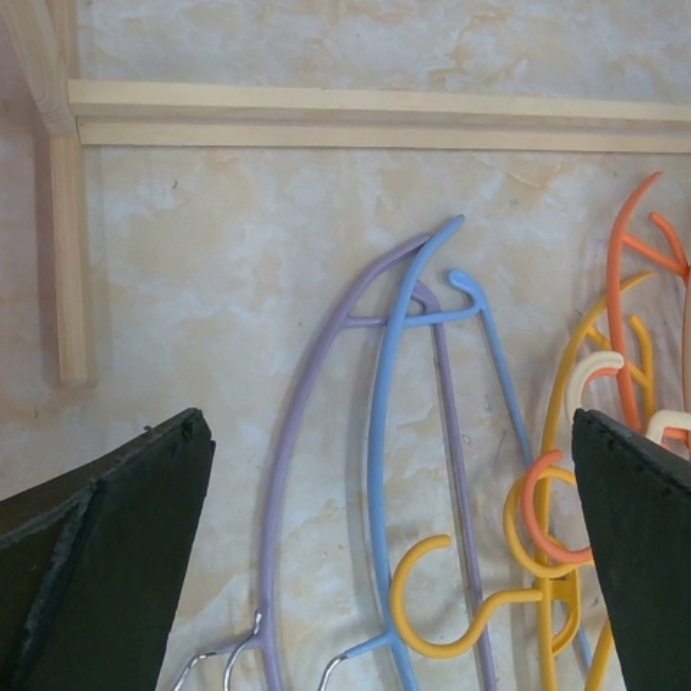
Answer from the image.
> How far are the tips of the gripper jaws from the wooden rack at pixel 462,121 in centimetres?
~26.0 cm
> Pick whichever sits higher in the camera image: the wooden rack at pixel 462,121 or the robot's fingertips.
the wooden rack at pixel 462,121
